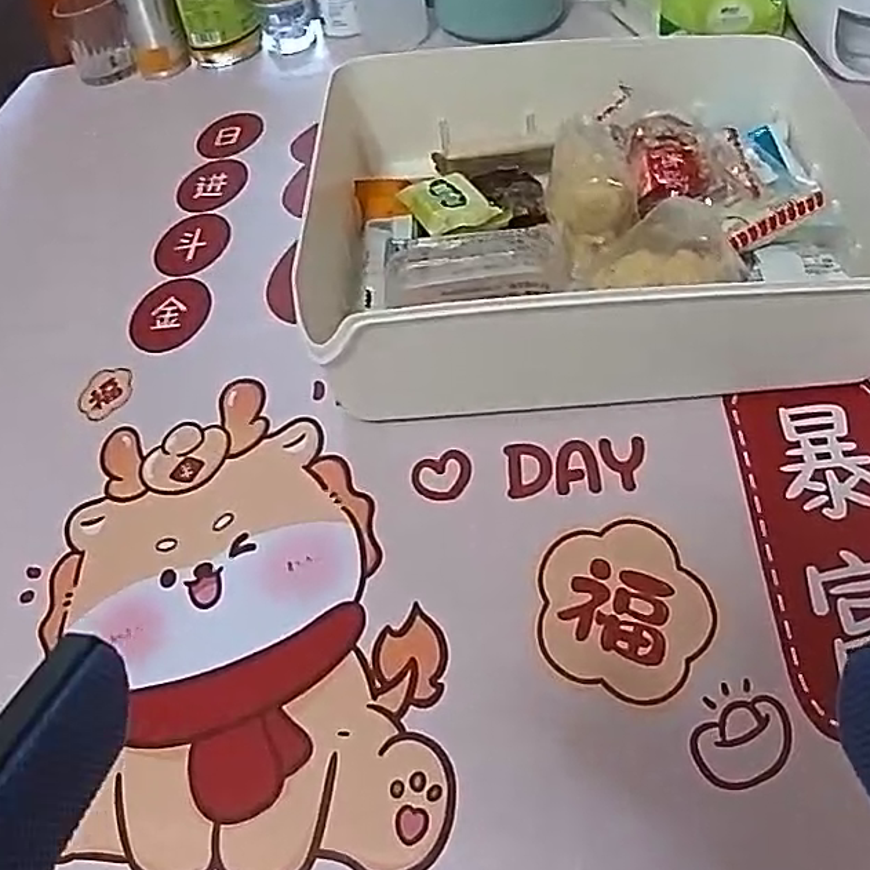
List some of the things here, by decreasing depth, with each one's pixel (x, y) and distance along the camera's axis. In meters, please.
green snack packet: [446, 204], 0.487 m
red snack package: [668, 156], 0.448 m

